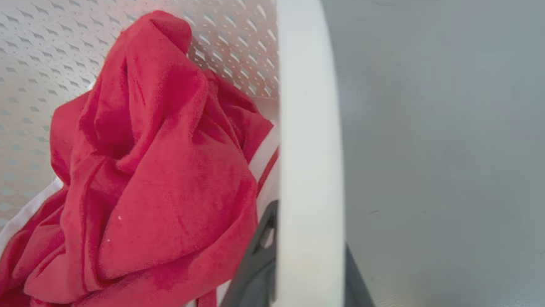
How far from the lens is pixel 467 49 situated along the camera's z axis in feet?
1.05

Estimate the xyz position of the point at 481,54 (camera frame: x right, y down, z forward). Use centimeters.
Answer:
(22.5, -10.6, 31.3)

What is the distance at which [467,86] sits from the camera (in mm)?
312

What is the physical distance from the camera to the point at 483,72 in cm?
31.0

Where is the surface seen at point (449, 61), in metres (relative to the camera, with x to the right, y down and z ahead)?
(0.194, -0.101, 0.323)

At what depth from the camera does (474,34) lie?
32.5 centimetres

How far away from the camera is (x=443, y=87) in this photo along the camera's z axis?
1.047ft

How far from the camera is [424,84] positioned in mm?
325

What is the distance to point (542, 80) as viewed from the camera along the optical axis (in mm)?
291

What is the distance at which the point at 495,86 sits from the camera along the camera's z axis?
0.994ft

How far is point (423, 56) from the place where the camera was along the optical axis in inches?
13.08
